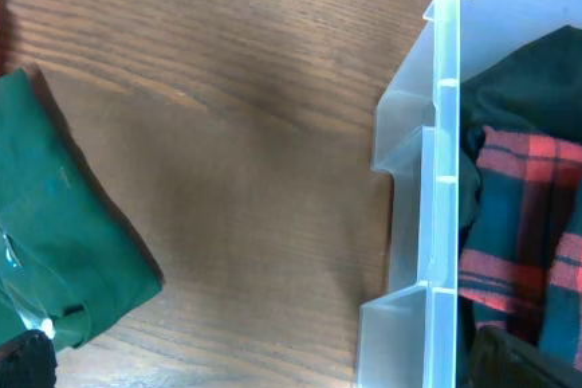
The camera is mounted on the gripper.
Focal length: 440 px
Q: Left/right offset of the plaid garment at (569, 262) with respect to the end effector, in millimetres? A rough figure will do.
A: The horizontal offset in the image from the tool tip to the plaid garment at (569, 262) is 155 mm right.
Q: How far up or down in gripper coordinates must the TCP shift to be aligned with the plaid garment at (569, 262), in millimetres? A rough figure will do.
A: For the arm to point straight at the plaid garment at (569, 262), its up/down shift in the gripper frame is 49 mm down.
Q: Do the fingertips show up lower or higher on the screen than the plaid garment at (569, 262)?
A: The fingertips are lower in the 2D image.
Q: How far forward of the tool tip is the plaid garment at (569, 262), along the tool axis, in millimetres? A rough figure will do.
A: Along the gripper's pointing direction, the plaid garment at (569, 262) lies ahead of the fingertips by 105 mm.
